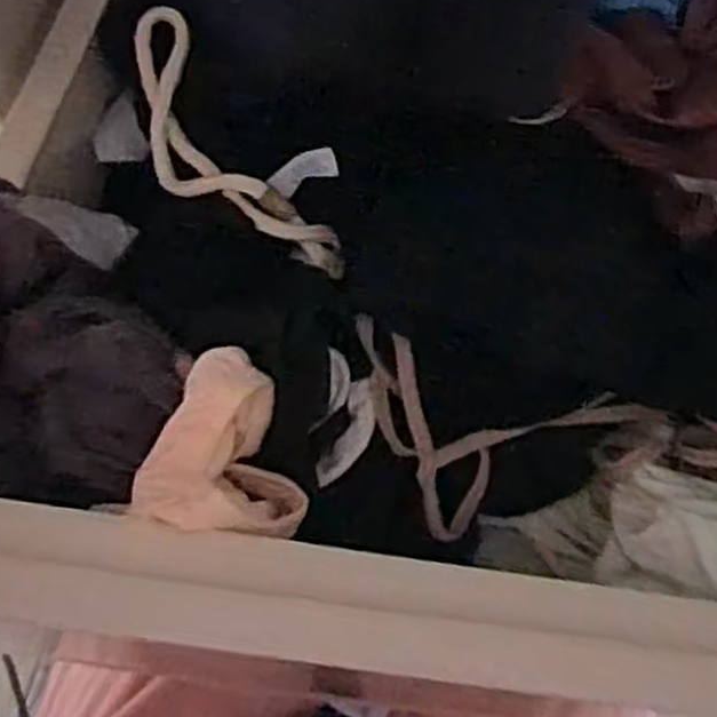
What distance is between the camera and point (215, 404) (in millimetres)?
358

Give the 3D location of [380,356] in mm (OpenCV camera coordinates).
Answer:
(11, -3, 413)

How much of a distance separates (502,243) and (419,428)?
0.302 feet

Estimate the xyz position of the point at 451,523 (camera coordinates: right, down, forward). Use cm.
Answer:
(4.2, 7.0, 41.4)

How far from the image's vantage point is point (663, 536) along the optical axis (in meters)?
0.364

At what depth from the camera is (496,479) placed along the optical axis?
1.453 ft

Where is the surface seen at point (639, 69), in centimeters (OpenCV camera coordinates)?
(12.2, -12.5, 37.0)

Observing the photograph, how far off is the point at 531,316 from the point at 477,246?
0.041 metres

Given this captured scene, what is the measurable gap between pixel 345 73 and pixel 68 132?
0.135 metres

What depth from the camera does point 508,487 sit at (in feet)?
1.452

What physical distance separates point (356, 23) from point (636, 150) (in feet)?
0.461

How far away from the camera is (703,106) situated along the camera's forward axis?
37.0 cm

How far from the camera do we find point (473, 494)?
0.417m

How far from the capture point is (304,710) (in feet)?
2.119

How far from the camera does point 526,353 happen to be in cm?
41.7

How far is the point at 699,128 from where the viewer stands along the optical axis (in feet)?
1.229
